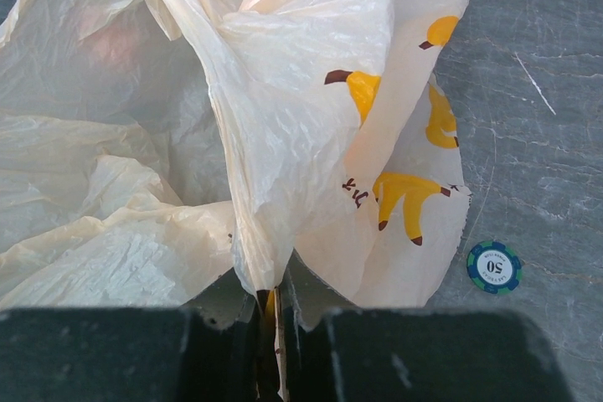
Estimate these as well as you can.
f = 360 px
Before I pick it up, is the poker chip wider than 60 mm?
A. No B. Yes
A
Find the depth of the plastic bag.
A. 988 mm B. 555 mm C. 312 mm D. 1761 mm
C
